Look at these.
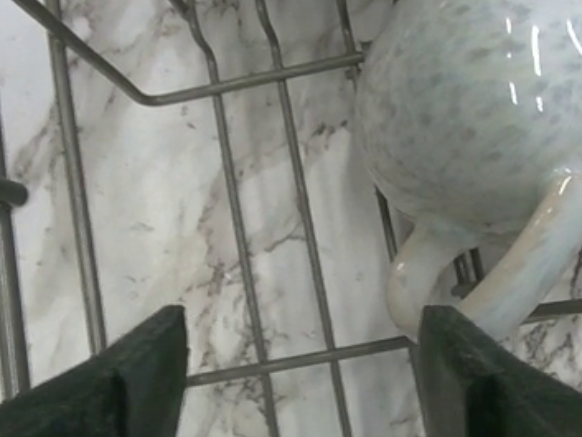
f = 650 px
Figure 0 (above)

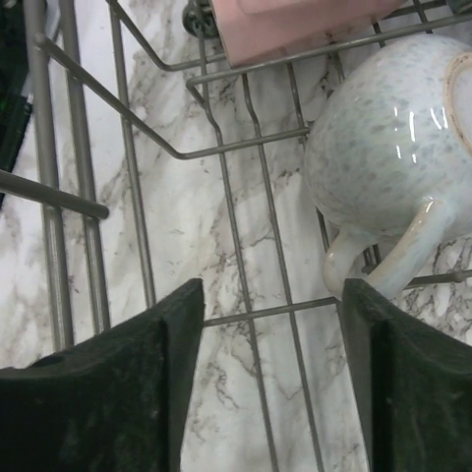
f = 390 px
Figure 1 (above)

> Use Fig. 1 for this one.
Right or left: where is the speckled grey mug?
right
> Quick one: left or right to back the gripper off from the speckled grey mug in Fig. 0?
left
